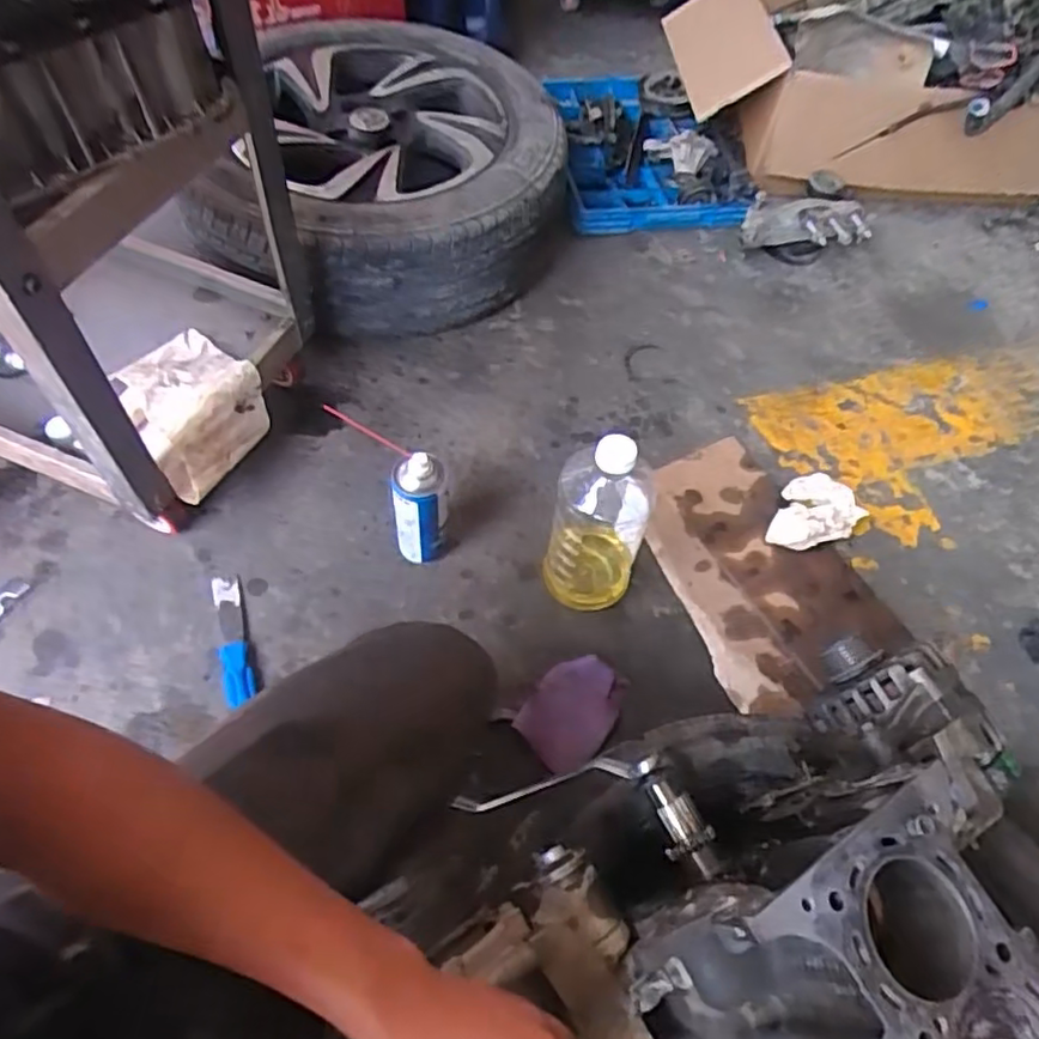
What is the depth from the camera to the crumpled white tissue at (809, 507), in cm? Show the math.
Opposite edges: (774, 514), (867, 514)
Real span across the line of sight ≈ 13.1 cm
Span in pixels = 867 − 774 = 93 px
Focal length ≈ 730 px
Distance from the camera = focal length × real span / span in pixels = 730 × 13.1 / 93 = 102.8 cm
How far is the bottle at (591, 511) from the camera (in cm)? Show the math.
Opposite edges: (617, 433), (582, 611)
Real span across the line of sight ≈ 21.3 cm
Span in pixels = √((617 − 582)² + (611 − 433)²) = 181 px
Distance from the camera = focal length × real span / span in pixels = 730 × 21.3 / 181 = 85.9 cm
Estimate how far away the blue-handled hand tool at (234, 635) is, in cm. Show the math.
Opposite edges: (220, 577), (242, 706)
Real span across the line of sight ≈ 15.9 cm
Span in pixels = √((242 − 220)² + (706 − 577)²) = 131 px
Distance from the camera = focal length × real span / span in pixels = 730 × 15.9 / 131 = 88.6 cm
